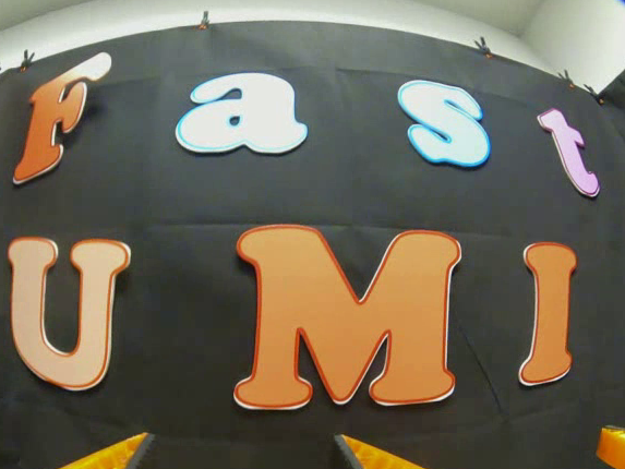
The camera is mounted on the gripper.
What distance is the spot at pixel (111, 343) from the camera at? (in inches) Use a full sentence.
The spot at pixel (111, 343) is at a depth of 17.9 in.
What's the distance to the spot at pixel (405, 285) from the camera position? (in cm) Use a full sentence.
The spot at pixel (405, 285) has a depth from the camera of 53.4 cm.
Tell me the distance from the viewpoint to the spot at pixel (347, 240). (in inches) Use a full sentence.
The spot at pixel (347, 240) appears at a camera distance of 21.7 in.
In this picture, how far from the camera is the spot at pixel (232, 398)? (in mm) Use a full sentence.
The estimated depth of the spot at pixel (232, 398) from the camera is 463 mm.
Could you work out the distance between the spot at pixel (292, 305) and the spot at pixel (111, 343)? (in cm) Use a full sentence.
The real-world distance between the spot at pixel (292, 305) and the spot at pixel (111, 343) is approximately 29.8 cm.
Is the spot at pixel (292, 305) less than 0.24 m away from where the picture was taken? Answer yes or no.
No
